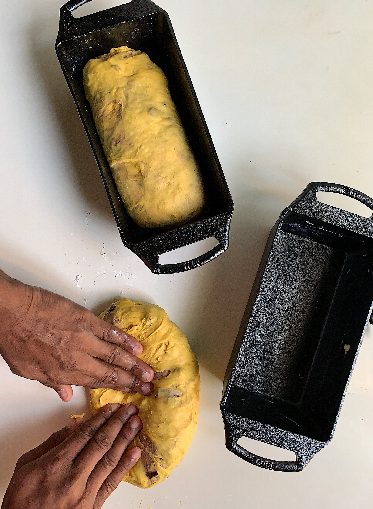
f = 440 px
What distance separates the spot at pixel (307, 96) from the camera? Report lengths in centimetres. Reply in plain English.
About 56.4cm from the camera.
Roughly how far is the cast iron pan handle @ (265, 461) from the yellow pumpkin dough @ (167, 393) in the actual scene? Report lengths in centimetres. Reply in plain English.
Estimated: 12.7cm.
How much distance separates the camera from the yellow pumpkin dough @ (167, 393)? Report lengths in centimetres. Reply in plain English.
50.3cm.
Camera-to-cast iron pan handle @ (265, 461) range? Report lengths in centimetres. Reply in plain English.
The depth is 47.0cm.
